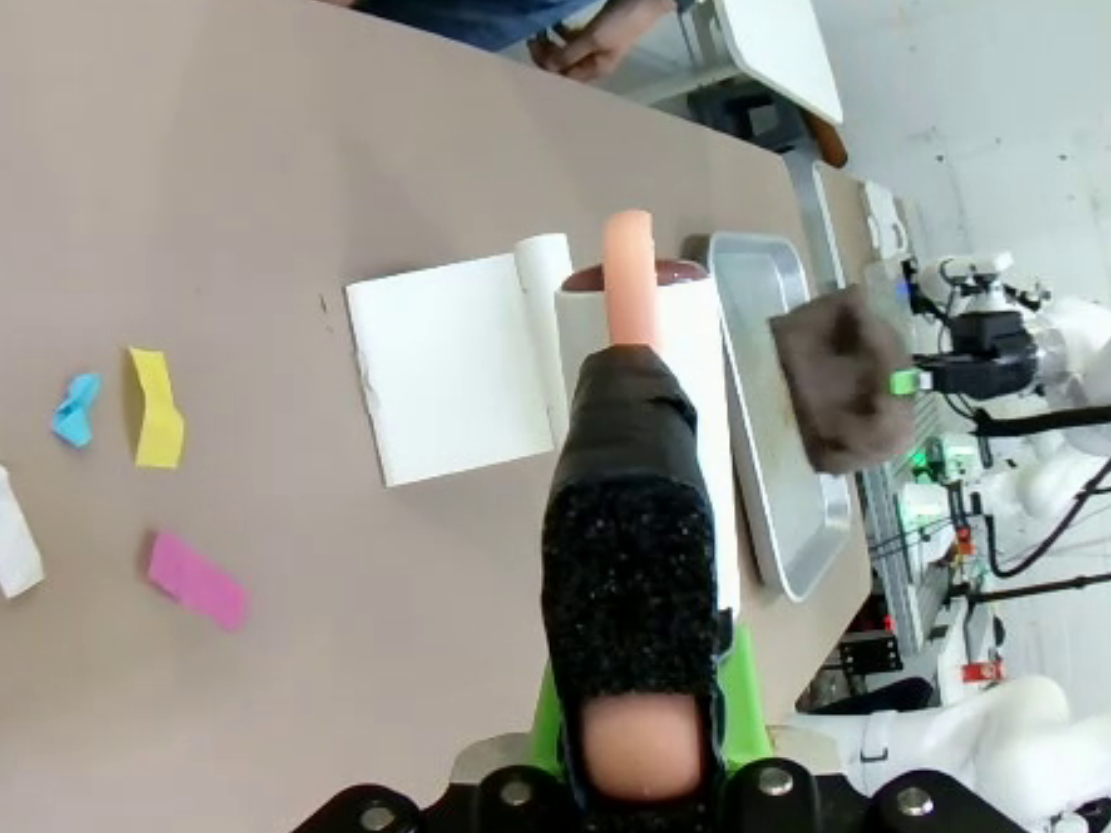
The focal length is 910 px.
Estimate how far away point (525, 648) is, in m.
0.511
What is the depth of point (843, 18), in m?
3.542
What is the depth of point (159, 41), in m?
0.362
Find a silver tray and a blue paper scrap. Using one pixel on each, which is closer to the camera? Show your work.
Silver tray: at (801, 510), depth ≈ 94.8 cm
Blue paper scrap: at (68, 422), depth ≈ 30.0 cm
Compare the depths: 30.0 < 94.8
Answer: blue paper scrap
